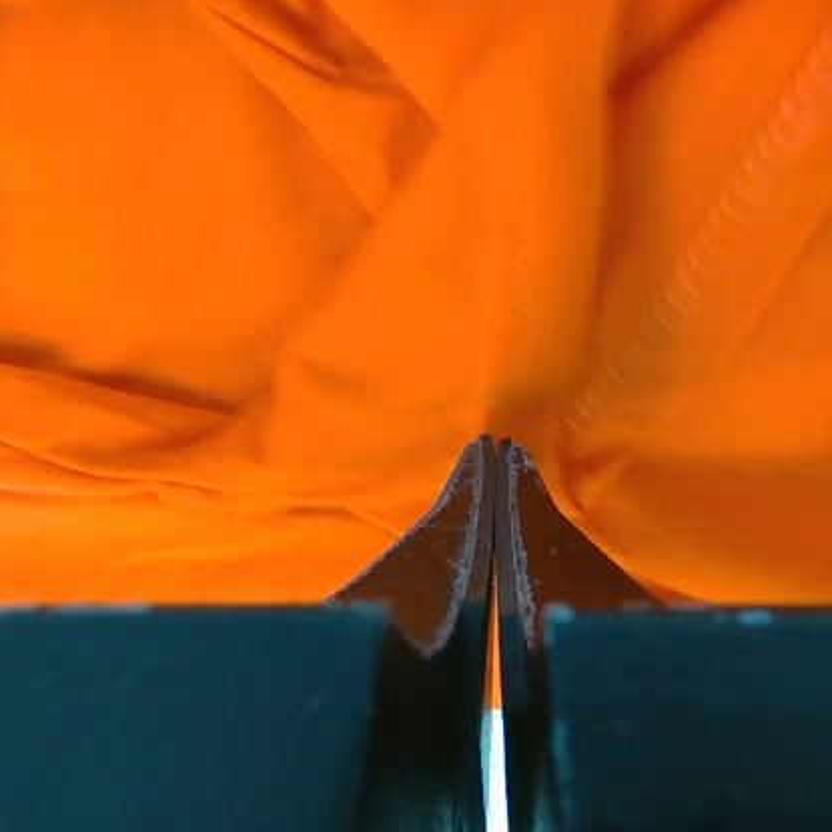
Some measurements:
Is the closest approach of the TCP's axis to the orange cloth located at [726, 189] within 30 mm?
A: No B: Yes
A
Estimate how much forward motion is left before the fingertips draw level with the orange cloth located at [726, 189].
29 mm
